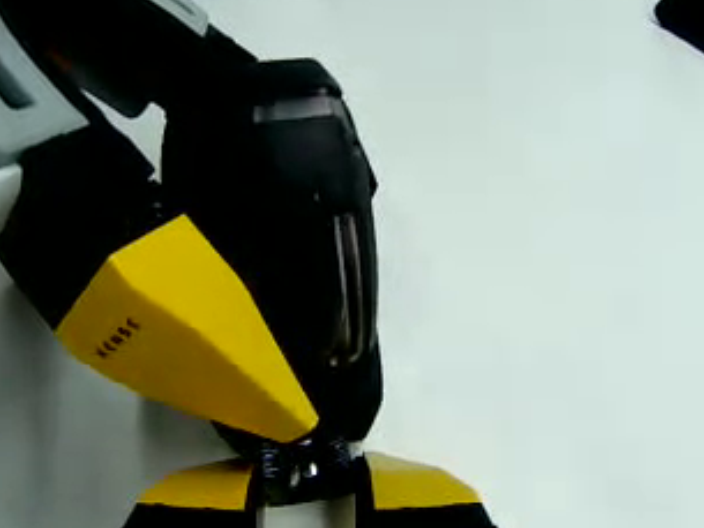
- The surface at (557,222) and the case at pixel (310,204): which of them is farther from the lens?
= surface at (557,222)
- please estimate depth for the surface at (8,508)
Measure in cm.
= 10.8
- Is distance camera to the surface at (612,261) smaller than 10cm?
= no
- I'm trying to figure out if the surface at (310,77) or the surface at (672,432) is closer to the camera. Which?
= surface at (310,77)
